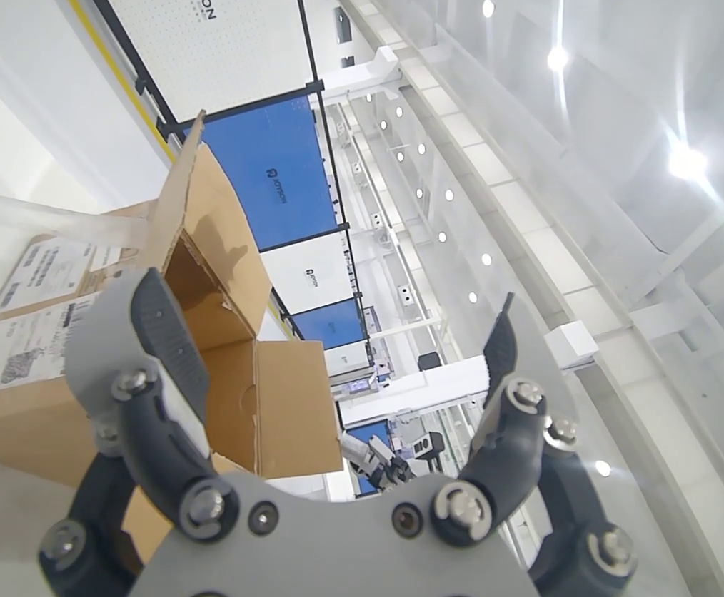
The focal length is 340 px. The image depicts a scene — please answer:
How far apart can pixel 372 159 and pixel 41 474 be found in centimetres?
814.8

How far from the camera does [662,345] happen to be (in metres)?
4.48

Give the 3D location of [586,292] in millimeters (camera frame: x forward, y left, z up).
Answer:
(4934, -3130, 81)

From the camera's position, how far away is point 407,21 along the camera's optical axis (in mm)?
6610

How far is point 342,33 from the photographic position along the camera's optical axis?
7176 mm

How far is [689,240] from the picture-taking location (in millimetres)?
3827

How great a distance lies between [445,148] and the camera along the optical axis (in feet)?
21.55

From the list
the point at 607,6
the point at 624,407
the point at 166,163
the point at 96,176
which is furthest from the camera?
the point at 624,407

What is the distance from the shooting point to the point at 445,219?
7.24m

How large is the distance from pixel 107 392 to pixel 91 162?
76.87 inches

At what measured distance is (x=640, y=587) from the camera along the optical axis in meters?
4.70

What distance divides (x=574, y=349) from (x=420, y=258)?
361.9cm

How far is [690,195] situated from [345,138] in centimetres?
599.3

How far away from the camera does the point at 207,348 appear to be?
57.9 centimetres

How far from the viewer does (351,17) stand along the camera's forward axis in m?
7.12

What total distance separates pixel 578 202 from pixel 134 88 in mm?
5416

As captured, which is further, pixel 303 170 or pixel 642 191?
pixel 642 191

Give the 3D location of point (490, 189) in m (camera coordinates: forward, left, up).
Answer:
(5.674, -2.118, 1.804)

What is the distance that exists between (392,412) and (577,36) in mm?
6059

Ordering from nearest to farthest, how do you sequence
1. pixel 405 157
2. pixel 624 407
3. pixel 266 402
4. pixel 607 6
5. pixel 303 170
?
1. pixel 266 402
2. pixel 303 170
3. pixel 607 6
4. pixel 624 407
5. pixel 405 157

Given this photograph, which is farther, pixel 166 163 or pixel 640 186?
pixel 640 186

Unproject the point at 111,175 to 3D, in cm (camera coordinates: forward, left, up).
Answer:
(157.8, 128.2, 62.6)

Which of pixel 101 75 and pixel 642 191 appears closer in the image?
pixel 101 75
